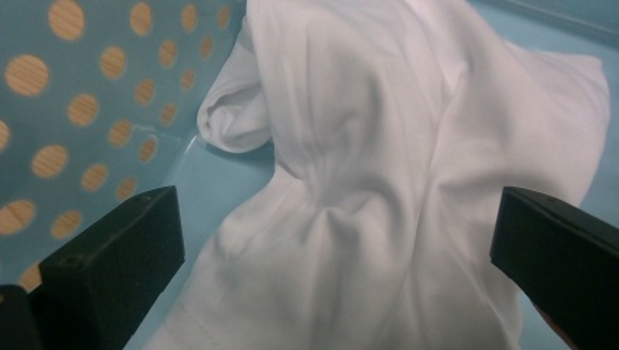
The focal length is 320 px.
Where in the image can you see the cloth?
(408,146)

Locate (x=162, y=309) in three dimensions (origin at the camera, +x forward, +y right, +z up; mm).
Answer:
(120, -55, -51)

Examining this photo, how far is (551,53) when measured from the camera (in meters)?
0.136

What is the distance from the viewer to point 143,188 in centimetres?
12.1

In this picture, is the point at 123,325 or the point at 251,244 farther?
the point at 251,244

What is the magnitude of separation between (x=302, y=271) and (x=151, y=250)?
4.6cm

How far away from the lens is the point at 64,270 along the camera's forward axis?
0.052m

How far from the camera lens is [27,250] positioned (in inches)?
3.41

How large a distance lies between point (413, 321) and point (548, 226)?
0.049 meters

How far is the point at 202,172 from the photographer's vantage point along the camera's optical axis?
5.20 inches

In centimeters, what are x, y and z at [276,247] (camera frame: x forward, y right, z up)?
(10.5, -1.1, -2.4)

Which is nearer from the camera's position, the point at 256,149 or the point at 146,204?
the point at 146,204

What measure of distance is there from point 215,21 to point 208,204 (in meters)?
0.072

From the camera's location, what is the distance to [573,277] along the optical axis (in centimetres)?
6.2

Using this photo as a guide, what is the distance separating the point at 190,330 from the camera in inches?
4.48

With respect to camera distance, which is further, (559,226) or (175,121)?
(175,121)

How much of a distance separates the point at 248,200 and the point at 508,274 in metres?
0.082

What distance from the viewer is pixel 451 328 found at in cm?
9.3
